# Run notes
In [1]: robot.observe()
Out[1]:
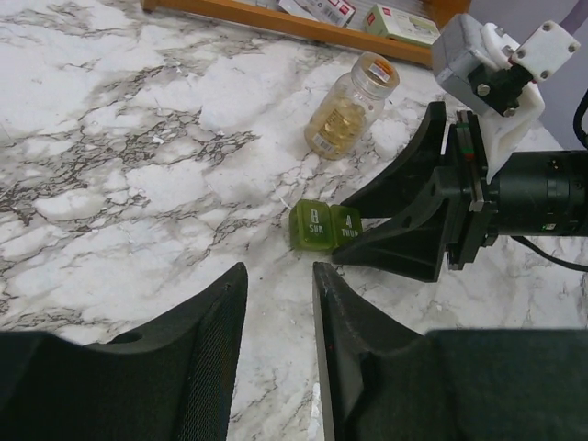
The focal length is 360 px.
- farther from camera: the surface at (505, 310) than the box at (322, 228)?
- yes
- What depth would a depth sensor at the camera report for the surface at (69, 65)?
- around 284 millimetres
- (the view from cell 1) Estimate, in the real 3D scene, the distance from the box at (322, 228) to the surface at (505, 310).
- around 232 millimetres
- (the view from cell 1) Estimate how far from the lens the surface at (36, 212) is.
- around 226 millimetres
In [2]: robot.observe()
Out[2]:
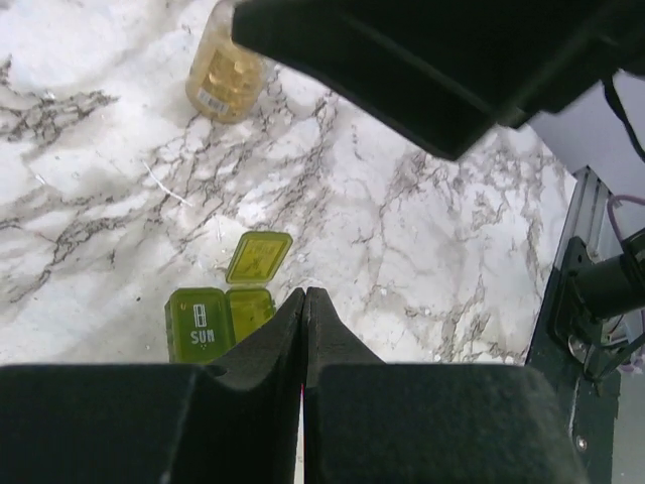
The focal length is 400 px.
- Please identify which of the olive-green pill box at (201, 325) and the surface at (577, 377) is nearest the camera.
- the olive-green pill box at (201, 325)
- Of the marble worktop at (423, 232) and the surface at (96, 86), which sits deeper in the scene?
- the marble worktop at (423, 232)
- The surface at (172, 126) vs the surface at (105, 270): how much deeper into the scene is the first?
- around 62 millimetres
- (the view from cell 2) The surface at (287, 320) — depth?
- around 109 millimetres
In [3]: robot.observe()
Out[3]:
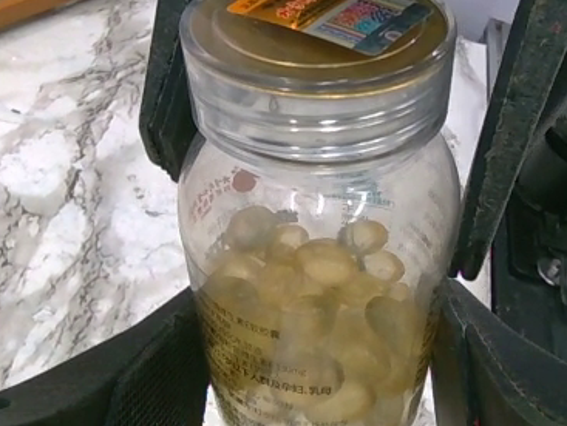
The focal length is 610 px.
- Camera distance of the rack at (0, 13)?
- around 497 millimetres
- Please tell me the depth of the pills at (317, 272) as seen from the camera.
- around 99 millimetres
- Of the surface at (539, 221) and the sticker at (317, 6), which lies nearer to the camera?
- the sticker at (317, 6)
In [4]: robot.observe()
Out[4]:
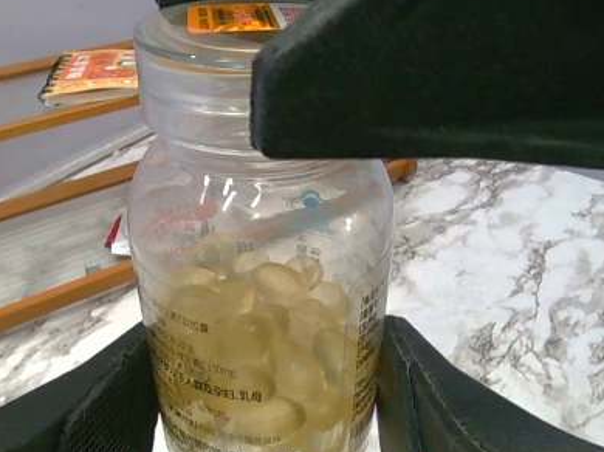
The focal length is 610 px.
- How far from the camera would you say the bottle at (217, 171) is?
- around 93 millimetres
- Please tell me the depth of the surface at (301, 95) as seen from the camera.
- around 66 millimetres
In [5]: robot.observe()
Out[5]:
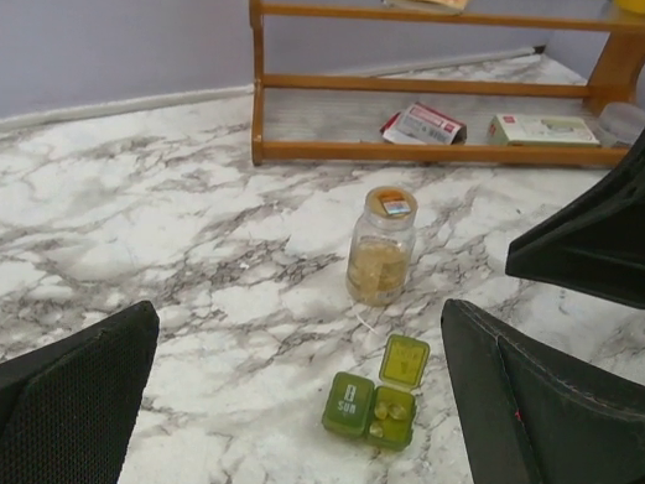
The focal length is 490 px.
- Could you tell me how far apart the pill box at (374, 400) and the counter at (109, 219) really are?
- around 308 millimetres
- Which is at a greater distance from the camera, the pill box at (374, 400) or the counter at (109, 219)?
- the counter
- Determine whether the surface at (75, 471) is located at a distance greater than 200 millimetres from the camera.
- no
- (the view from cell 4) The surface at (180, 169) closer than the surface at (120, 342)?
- yes
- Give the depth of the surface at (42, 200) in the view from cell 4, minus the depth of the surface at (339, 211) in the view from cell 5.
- 139 millimetres
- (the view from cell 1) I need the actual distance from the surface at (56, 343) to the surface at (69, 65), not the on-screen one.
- around 326 millimetres
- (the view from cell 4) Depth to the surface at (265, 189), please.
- around 94 millimetres
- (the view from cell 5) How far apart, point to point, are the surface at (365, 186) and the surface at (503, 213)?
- around 150 millimetres
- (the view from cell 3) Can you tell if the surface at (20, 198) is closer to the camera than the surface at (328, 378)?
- no
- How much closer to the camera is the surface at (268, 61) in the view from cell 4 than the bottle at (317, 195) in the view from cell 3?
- 27 millimetres
